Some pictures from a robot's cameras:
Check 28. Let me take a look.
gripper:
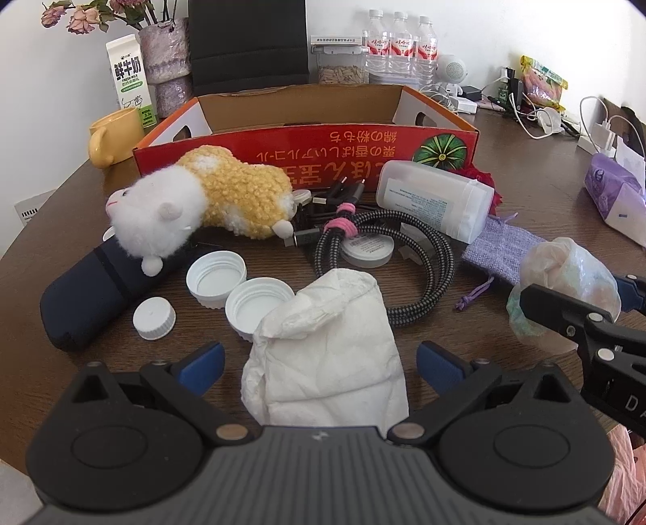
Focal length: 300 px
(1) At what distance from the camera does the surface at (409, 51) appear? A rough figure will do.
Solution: 56 centimetres.
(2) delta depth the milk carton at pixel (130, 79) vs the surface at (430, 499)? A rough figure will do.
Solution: 41 centimetres.
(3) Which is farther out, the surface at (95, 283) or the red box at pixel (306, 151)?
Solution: The red box at pixel (306, 151).
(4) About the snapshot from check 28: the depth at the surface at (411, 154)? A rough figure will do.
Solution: 26 centimetres.
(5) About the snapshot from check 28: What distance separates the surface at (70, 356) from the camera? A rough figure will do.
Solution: 15 centimetres.
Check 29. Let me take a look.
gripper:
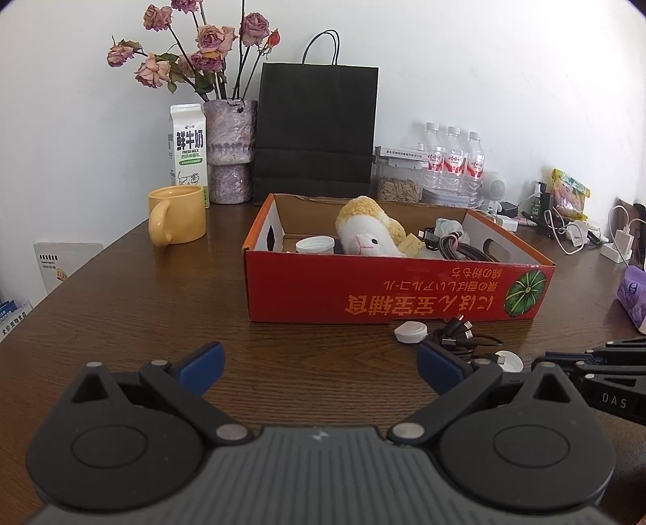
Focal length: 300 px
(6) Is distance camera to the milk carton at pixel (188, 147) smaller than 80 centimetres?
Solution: Yes.
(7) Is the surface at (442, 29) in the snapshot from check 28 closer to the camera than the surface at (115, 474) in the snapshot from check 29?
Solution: No.
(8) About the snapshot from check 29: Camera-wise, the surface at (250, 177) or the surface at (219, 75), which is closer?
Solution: The surface at (219, 75).
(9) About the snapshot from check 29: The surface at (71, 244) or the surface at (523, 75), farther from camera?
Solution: The surface at (71, 244).
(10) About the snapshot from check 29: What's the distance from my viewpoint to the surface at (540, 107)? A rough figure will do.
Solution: 63 centimetres.
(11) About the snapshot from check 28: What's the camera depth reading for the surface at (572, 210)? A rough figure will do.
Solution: 29 centimetres.
